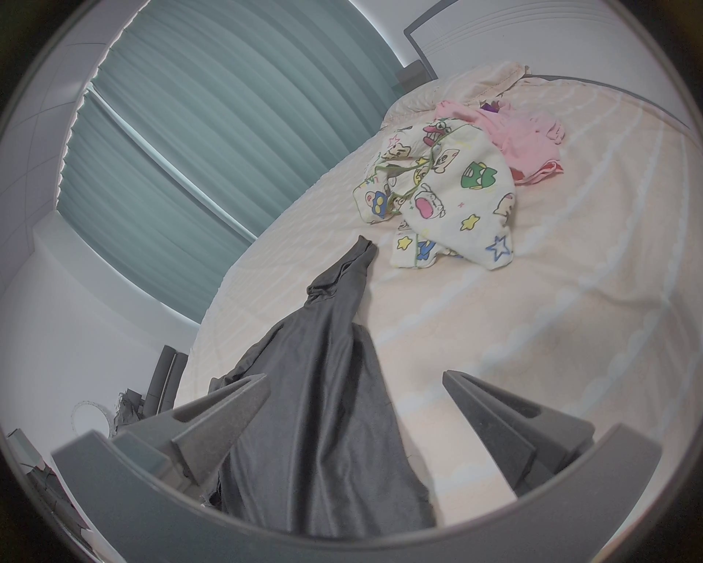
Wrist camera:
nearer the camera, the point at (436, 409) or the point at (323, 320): the point at (436, 409)
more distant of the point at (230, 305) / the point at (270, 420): the point at (230, 305)
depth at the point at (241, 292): 70 centimeters
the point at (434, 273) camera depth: 21 centimeters
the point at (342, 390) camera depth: 19 centimeters
